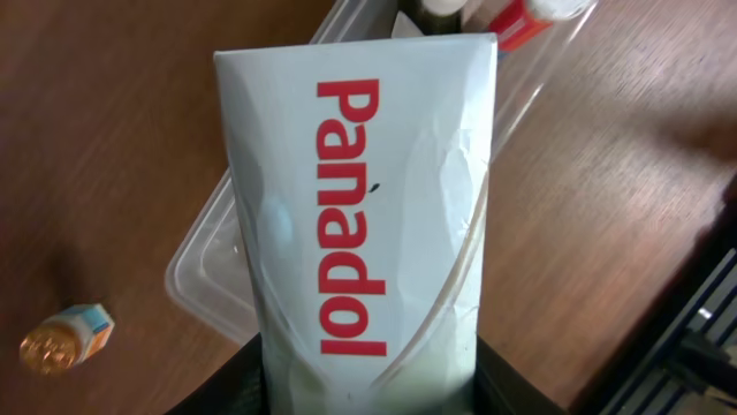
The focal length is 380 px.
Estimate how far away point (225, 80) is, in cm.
6.3
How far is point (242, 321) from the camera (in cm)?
24.9
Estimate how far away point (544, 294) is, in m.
0.35
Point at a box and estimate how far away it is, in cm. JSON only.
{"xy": [363, 197], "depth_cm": 6.3}
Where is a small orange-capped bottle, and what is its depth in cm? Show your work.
Pixel: (63, 339)
Opposite edges: (51, 316), (82, 363)
Size in the image = √((82 − 51)² + (363 − 316)²) = 56 px
Physical size ≈ 4.5 cm
Depth = focal length × physical size / size in the image = 380 × 4.5 / 56 = 30.5 cm
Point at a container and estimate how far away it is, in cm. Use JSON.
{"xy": [206, 277], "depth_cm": 25.9}
